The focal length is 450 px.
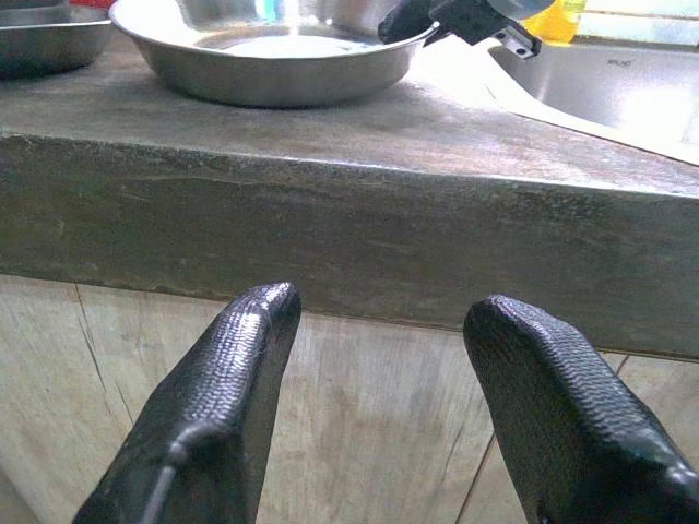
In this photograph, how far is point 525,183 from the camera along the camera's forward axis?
174mm

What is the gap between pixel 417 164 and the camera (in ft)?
0.59

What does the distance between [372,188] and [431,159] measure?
0.03 metres

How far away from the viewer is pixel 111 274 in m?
0.22

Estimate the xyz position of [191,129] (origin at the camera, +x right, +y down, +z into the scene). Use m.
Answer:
(-0.074, -0.060, 0.200)

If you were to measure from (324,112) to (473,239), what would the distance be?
4.15 inches

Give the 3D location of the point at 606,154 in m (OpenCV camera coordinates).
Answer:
(0.117, -0.050, 0.207)

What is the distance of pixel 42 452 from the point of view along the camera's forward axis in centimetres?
38.7

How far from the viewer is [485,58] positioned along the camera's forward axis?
413 millimetres

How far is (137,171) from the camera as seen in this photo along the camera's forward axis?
0.18 m

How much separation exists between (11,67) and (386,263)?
0.800ft

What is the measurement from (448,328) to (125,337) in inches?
8.00

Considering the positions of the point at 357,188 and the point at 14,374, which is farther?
the point at 14,374

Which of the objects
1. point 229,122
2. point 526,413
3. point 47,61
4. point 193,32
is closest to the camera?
point 526,413

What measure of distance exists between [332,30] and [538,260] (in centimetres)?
24.2

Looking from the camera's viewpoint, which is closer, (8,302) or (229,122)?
(229,122)

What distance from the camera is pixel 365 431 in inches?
12.41

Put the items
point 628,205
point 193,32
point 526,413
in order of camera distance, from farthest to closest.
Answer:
1. point 193,32
2. point 628,205
3. point 526,413

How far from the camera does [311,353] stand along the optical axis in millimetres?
272

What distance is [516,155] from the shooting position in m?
0.20

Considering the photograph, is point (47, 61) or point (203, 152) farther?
point (47, 61)

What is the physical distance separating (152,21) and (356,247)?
8.61 inches

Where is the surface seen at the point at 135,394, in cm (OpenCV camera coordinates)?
(-15.9, 9.7, 32.0)
